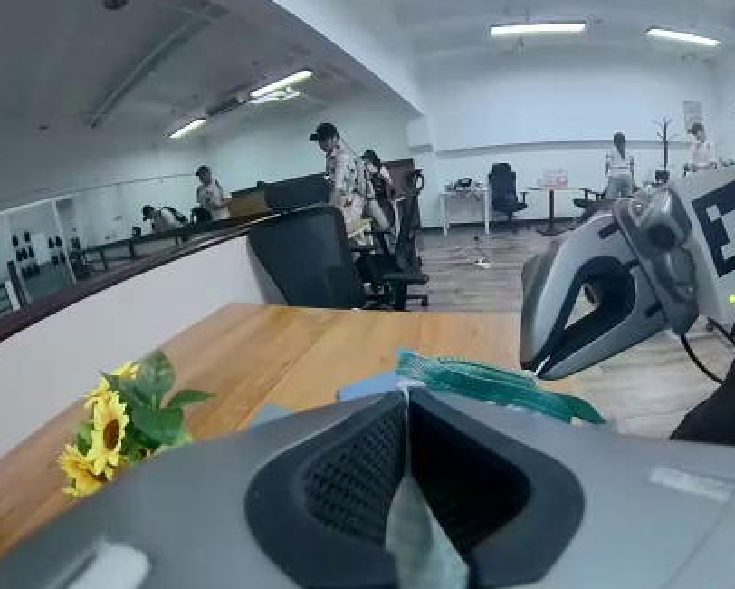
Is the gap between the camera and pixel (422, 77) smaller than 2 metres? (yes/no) no
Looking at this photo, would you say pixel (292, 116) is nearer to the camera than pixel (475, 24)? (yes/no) no
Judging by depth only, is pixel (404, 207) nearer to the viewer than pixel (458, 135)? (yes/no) yes
